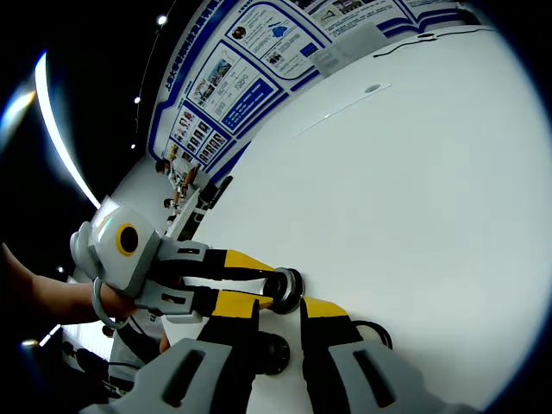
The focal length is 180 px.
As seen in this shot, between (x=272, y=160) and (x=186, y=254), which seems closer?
(x=186, y=254)

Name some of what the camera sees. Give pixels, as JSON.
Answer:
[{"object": "thin black ring", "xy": [373, 329]}]

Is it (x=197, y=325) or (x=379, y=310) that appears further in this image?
(x=197, y=325)

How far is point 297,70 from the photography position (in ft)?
5.055

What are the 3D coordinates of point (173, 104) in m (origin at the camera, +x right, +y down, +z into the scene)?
(-1.730, -1.784, 2.238)

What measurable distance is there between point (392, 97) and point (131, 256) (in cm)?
41.4

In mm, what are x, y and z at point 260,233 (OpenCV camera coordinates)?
(-29, 30, 276)

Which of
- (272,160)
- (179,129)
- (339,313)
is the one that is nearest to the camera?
(339,313)

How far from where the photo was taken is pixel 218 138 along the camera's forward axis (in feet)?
8.843

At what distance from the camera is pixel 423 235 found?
0.100 metres

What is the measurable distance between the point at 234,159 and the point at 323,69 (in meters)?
2.542

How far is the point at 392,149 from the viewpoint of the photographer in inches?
6.61

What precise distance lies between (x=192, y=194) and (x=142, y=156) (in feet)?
9.581

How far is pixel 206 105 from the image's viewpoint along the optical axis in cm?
218.7

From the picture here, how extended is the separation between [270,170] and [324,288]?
32.5 centimetres

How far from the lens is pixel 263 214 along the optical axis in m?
0.306

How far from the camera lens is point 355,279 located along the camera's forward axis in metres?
0.124

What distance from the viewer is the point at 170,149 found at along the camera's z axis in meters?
3.192
